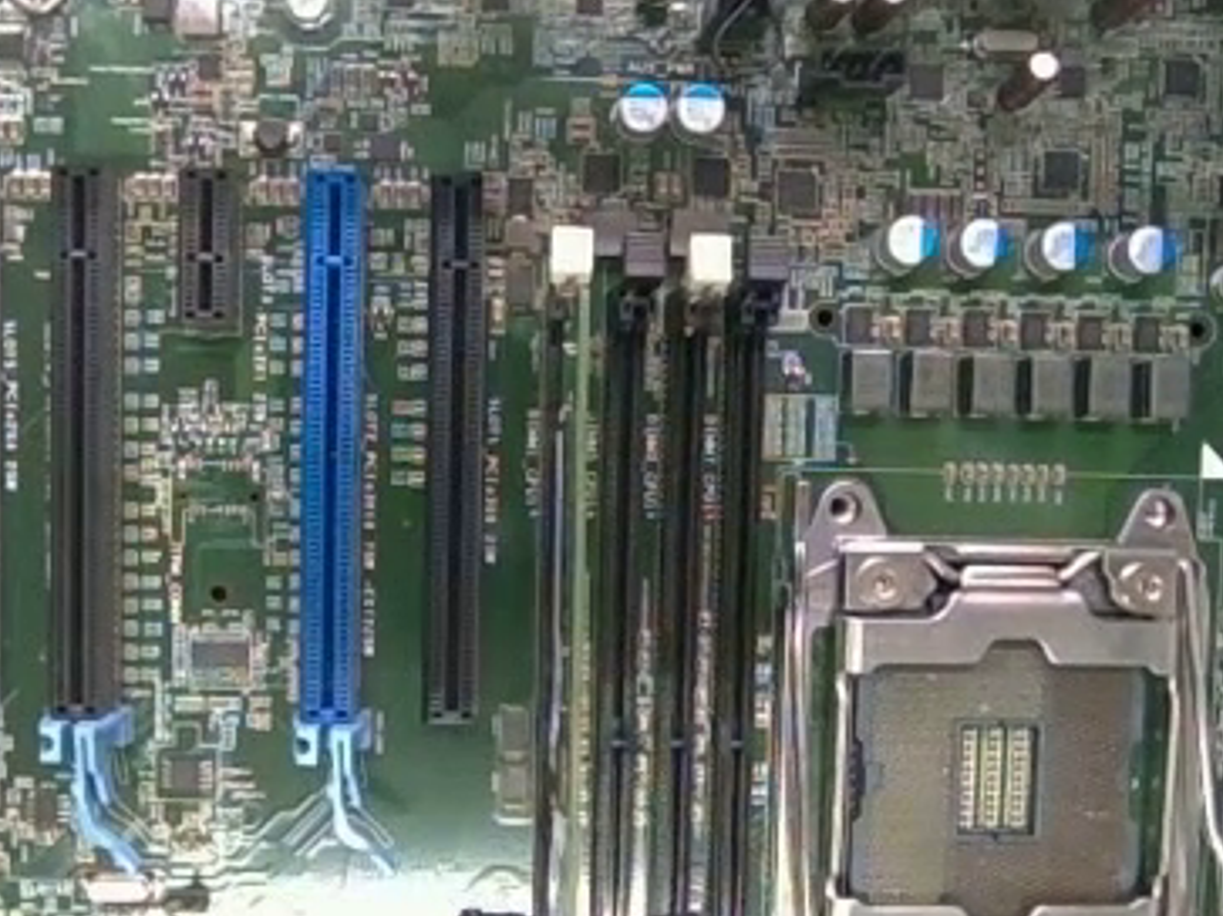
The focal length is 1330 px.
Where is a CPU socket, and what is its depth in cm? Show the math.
Position in the image: (995, 796)
Opposite edges: (778, 762), (1212, 776)
Size in pixels = sqrt((1212 - 778)**2 + (776 - 762)**2) = 434 px
True size ~ 7.9 cm
Depth = focal length * true size / size in pixels = 1330 * 7.9 / 434 = 24.2 cm
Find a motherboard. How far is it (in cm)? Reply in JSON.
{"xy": [389, 466], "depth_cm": 22.7}
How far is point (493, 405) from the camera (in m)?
0.23
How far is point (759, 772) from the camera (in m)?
0.23
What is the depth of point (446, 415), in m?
0.22
